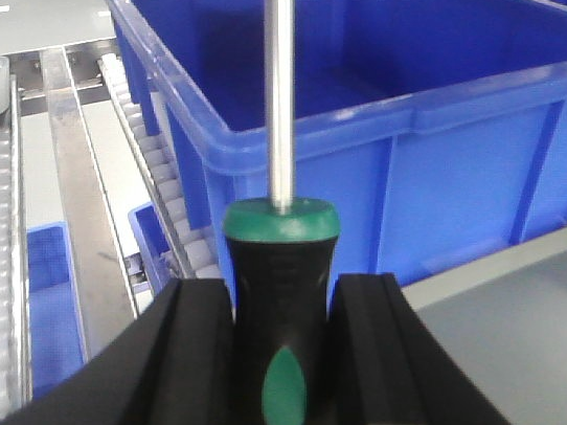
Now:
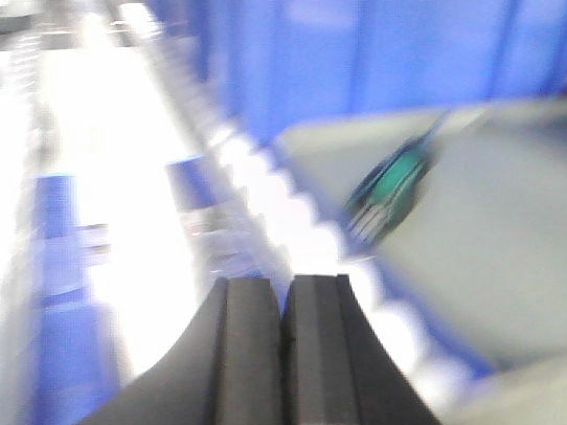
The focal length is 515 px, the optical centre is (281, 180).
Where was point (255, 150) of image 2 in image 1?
hidden
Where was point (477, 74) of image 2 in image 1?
[482, 227]
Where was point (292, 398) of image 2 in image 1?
on the gripper
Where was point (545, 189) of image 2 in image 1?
out of view
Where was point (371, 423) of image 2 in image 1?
on the gripper
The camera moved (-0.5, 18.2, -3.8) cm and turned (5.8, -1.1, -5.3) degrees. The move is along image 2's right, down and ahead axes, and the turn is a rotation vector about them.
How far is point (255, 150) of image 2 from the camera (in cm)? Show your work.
In image 1: hidden, so can't triangulate
Depth ≈ 38.5 cm
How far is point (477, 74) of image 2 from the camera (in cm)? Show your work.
In image 1: (482, 227)
Lens distortion: small
Without the rotation = (482, 227) rotated by (-5.8, 1.1, 5.3) degrees = (489, 300)
Shift in y = 300 − 74 = 226 px
Pixels from centre = 300 − 180 = 120 px
Depth = (focal length × move down − pixels from centre × move ahead) / shift = (515 × 18.2 − 120 × (-3.8)) / 226 = (9373 − (-456)) / 226 = 9829 / 226 = 43.5 cm
